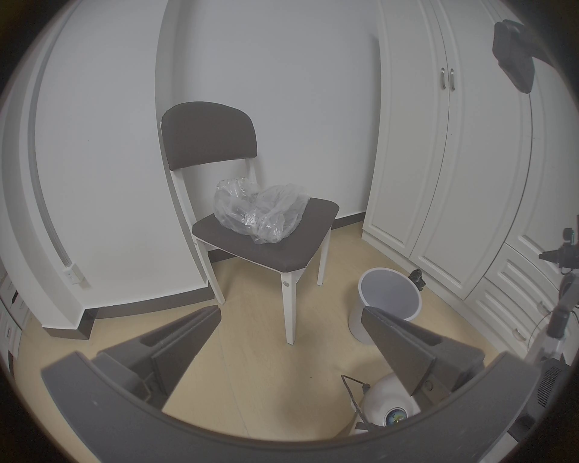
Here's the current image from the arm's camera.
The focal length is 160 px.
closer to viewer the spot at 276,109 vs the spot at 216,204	the spot at 216,204
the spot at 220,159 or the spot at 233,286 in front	the spot at 220,159
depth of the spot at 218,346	501 mm
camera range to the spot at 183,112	310 mm
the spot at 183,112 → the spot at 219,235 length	362 mm
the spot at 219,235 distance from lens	366 mm
